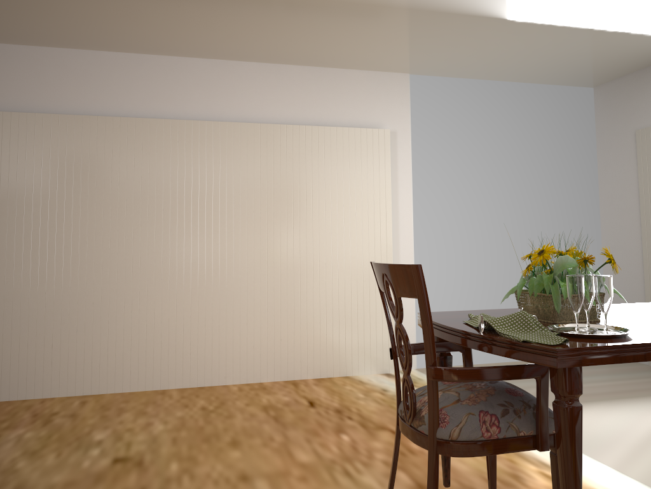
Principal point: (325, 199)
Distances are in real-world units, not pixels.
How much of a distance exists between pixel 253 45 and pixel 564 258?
300 centimetres

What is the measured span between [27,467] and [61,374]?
1311 mm

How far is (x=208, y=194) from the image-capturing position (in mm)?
4184

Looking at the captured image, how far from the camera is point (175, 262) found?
4.08 m

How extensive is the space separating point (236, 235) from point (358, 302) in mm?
1089

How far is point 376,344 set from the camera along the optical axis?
14.5 ft

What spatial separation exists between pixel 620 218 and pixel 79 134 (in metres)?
4.48

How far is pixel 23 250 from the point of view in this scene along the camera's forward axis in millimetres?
3834

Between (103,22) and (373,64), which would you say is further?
(373,64)

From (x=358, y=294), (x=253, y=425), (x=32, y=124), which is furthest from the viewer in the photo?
(x=358, y=294)

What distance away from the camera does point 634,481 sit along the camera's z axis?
2.36 meters

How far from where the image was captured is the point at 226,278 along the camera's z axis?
13.7ft

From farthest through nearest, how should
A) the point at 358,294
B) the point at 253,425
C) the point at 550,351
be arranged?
1. the point at 358,294
2. the point at 253,425
3. the point at 550,351

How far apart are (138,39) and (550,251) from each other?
326 centimetres

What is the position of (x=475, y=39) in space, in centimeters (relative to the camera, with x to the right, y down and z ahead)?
(107, -114, 400)

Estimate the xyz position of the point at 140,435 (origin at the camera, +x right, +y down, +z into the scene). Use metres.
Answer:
(-0.99, 1.26, 3.02)

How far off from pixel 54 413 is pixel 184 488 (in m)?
1.53

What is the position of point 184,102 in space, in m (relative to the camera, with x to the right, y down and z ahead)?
(-1.07, -0.74, 4.27)

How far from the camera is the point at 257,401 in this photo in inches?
144

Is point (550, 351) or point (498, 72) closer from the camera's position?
point (550, 351)

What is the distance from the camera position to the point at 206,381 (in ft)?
13.3

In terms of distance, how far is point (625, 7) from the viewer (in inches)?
137

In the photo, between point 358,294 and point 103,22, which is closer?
point 103,22
